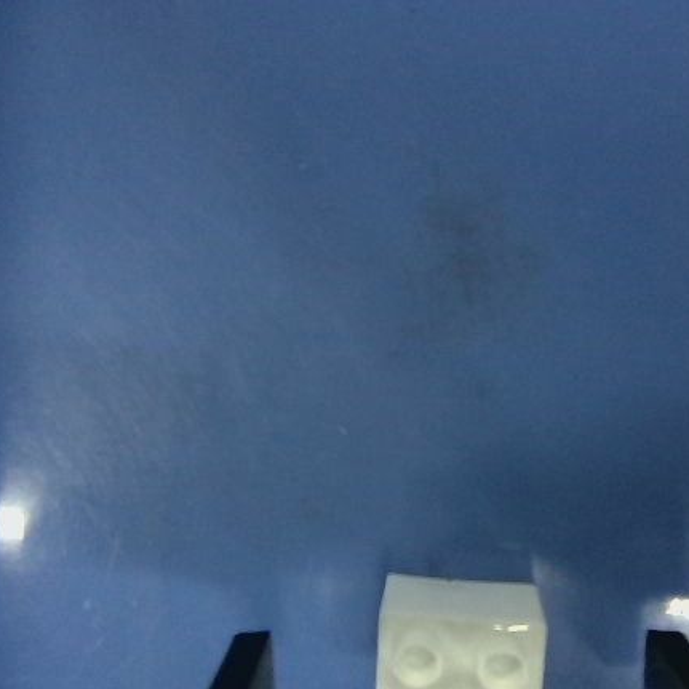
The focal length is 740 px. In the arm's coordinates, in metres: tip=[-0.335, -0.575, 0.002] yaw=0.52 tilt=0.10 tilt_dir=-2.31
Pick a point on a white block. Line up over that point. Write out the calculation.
White block: at (462, 643)
Where the gripper would land: (462, 651)
Offset right in the image ≈ 0.001 m
Offset up in the image ≈ 0.010 m
Image right, in the arm's axes = (cos(yaw), sin(yaw)) = (cos(0.52), sin(0.52)) = (0.868, 0.497)
Image up, in the arm's axes = (-sin(yaw), cos(yaw)) = (-0.497, 0.868)
Move = offset right * image right + offset up * image up = 0.001 * (0.868, 0.497) + 0.010 * (-0.497, 0.868) = (-0.004, 0.009) m
Target = tip + move = (-0.335, -0.575) + (-0.004, 0.009) = (-0.339, -0.566) m
Distance to move = sqrt((-0.004)^2 + 0.009^2) = 0.010 m
Lined up before the move (within 0.02 m)? 0.010 < 0.02, so yes
